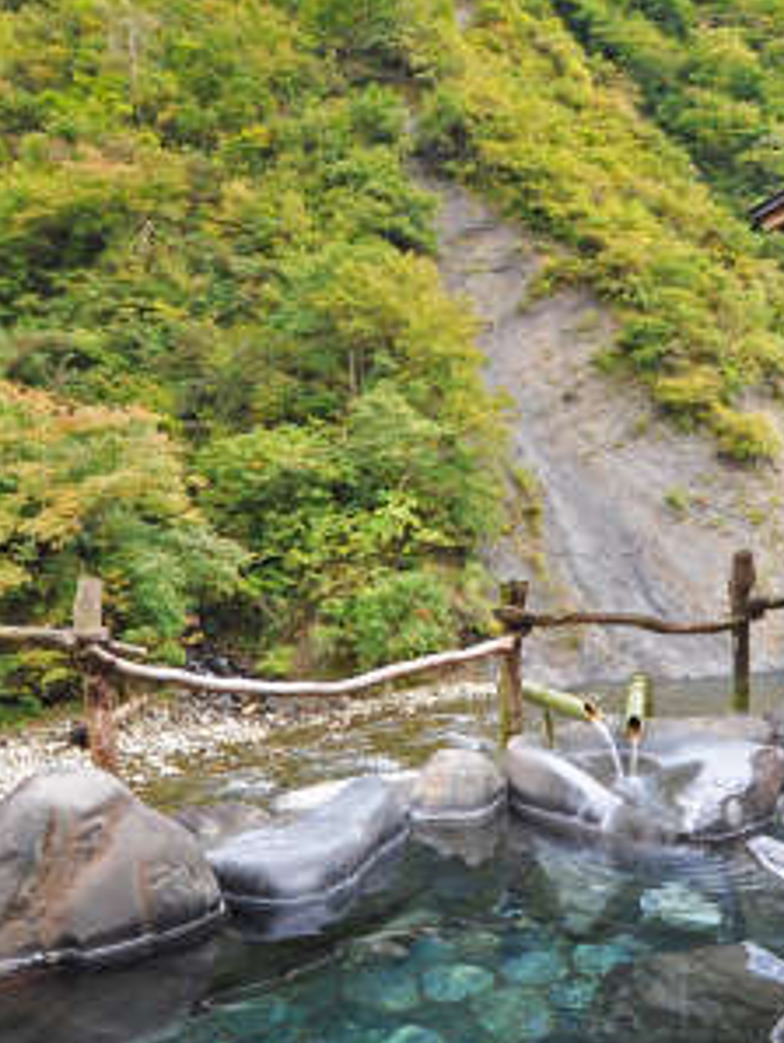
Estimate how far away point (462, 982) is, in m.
3.551
